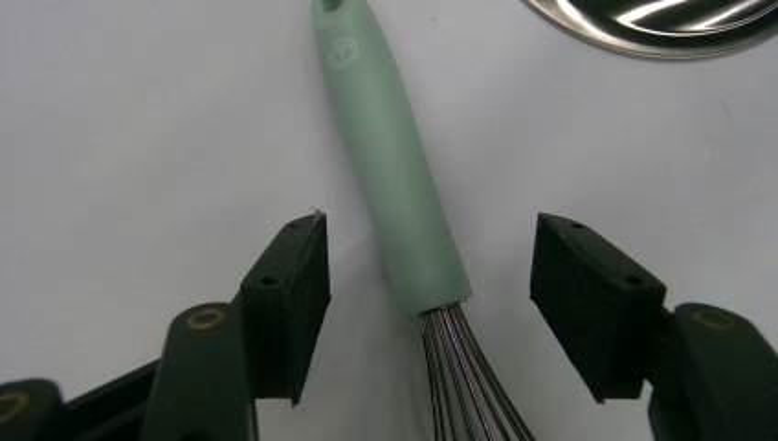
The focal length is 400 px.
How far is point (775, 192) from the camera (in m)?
0.14
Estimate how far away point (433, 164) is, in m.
0.14
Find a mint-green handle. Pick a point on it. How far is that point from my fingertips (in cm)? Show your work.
Where the fingertips would meet: at (425, 243), depth ≈ 11.2 cm
Mint-green handle: at (430, 285), depth ≈ 10.9 cm
Forward = object depth − fingertip depth = 10.9 − 11.2 = -0.3 cm
Right of the fingertips ≈ 0.1 cm
Down from the fingertips ≈ 1.1 cm
Total distance = √(forward² + right² + down²) = √((-0.3)² + 0.1² + 1.1²) = 1.1 cm
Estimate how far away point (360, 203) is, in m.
0.14
